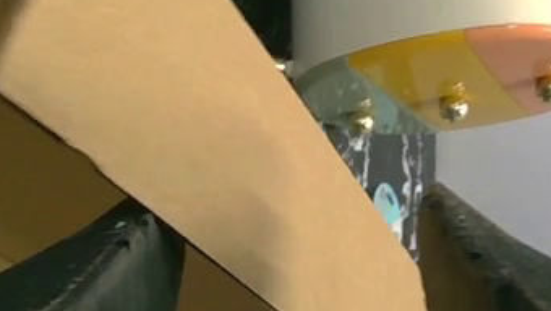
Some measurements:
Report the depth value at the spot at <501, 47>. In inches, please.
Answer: Somewhere near 17.2 inches.
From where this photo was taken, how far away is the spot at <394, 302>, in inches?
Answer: It's about 9.8 inches away.
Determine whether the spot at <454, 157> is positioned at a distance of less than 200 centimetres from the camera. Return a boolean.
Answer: True
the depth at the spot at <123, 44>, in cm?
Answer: 11.7 centimetres.
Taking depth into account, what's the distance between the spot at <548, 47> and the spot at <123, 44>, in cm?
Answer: Straight line: 38.3 centimetres.
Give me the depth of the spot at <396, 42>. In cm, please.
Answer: Approximately 44.3 centimetres.
